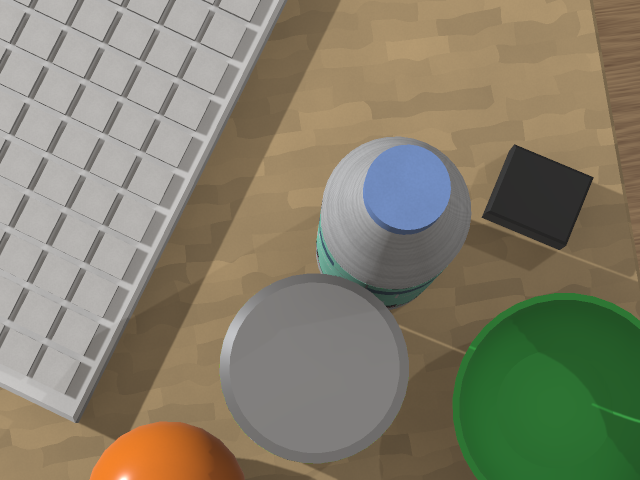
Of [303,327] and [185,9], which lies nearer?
[303,327]

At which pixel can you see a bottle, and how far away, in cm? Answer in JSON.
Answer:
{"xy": [392, 218], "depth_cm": 52.1}

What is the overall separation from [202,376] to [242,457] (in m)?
0.04

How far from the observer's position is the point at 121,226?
682 mm

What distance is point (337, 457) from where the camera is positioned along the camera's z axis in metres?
0.58

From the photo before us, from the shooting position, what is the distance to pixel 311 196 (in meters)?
0.70

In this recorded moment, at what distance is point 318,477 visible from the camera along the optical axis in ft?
2.25

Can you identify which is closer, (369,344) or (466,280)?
(369,344)

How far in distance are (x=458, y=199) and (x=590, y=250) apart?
0.524ft

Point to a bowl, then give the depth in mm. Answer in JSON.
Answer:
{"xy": [552, 392], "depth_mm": 690}

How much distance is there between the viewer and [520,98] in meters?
0.71

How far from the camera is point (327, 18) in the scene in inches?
28.12

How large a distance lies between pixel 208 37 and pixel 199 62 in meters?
0.01

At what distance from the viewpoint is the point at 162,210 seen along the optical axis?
0.69m

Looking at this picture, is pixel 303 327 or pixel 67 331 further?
pixel 67 331

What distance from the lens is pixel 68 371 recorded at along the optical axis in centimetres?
67.4

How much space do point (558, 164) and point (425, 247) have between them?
15.6cm

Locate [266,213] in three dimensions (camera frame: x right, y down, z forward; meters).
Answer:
(-0.025, -0.012, 0.702)

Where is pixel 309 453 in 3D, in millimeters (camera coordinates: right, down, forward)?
(-4, 82, 579)
